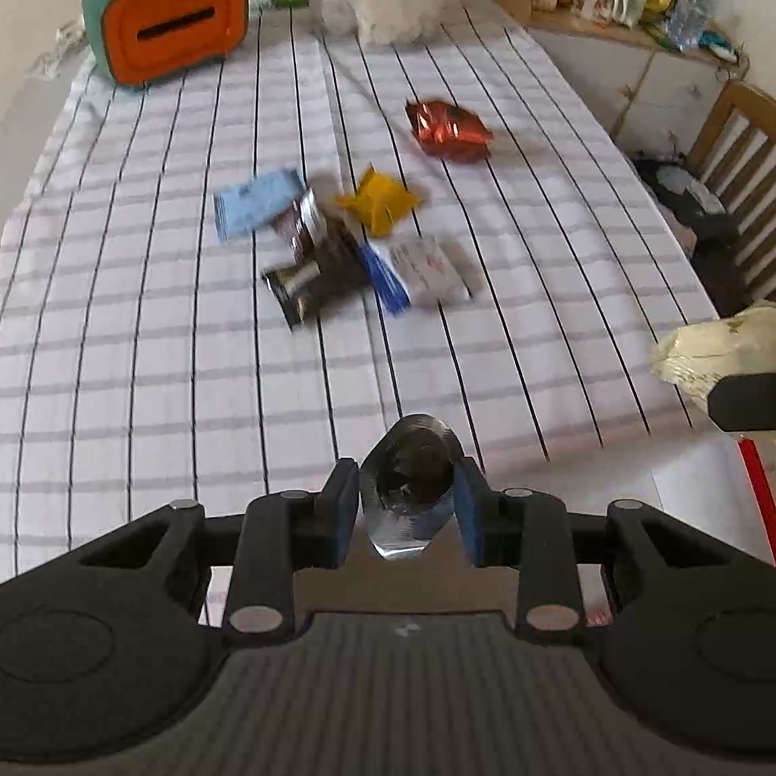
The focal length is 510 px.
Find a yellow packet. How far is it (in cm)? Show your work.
Location: (381, 204)
Opposite edges: (355, 222), (397, 180)
Span in the image = √((397 − 355)² + (222 − 180)²) = 59 px
Real span ≈ 5.2 cm
Depth = focal length × real span ÷ span in the image = 510 × 5.2 ÷ 59 = 44.9 cm
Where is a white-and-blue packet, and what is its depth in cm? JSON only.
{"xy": [425, 272], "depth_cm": 37.5}
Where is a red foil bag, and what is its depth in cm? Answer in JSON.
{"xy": [448, 126], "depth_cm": 41.9}
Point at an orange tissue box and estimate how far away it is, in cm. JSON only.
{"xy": [171, 29], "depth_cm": 45.7}
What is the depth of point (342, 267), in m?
0.36
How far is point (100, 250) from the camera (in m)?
0.38
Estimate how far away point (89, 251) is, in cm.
37.4
